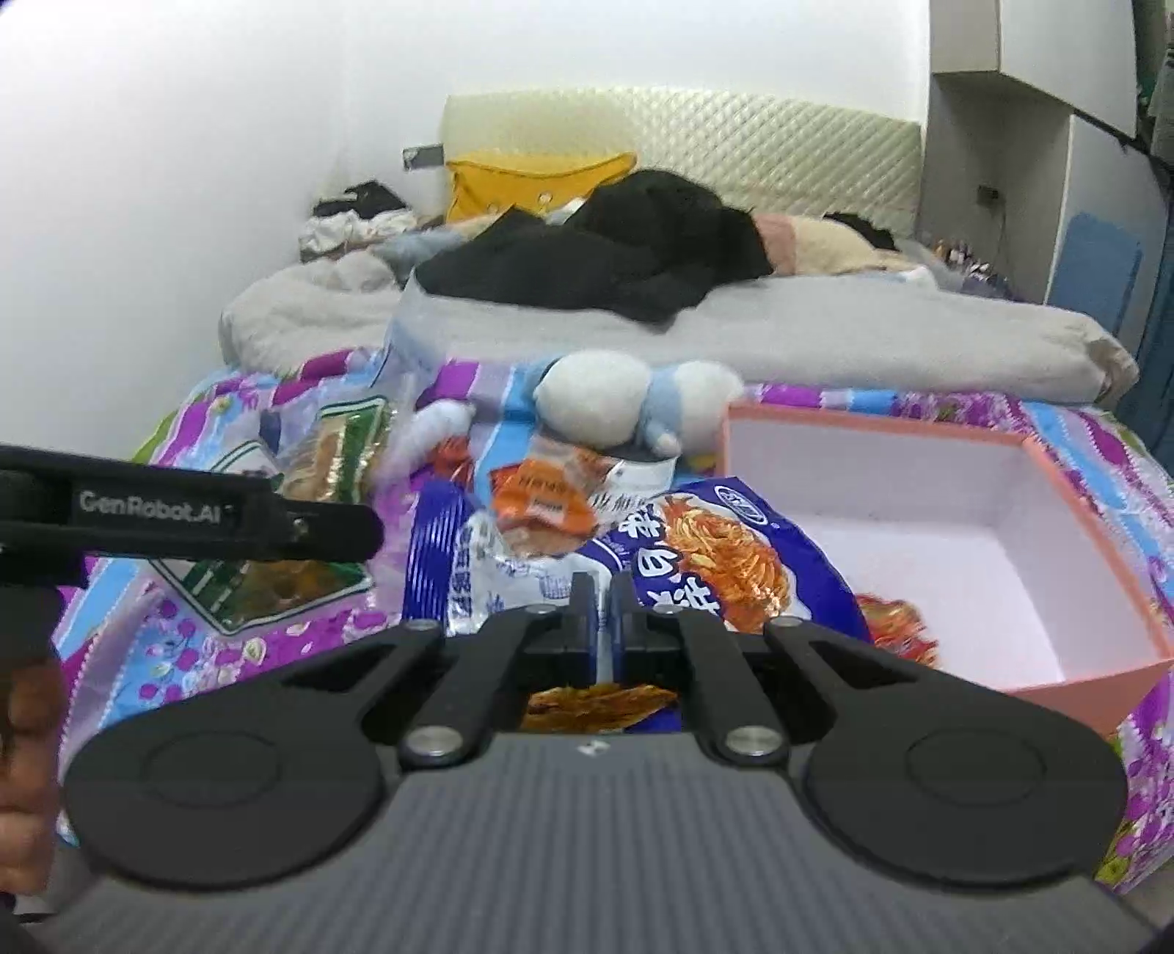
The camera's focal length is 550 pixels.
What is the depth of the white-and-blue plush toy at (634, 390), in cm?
60.2
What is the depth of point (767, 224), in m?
1.151
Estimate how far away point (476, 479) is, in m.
0.577
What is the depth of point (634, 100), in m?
1.626
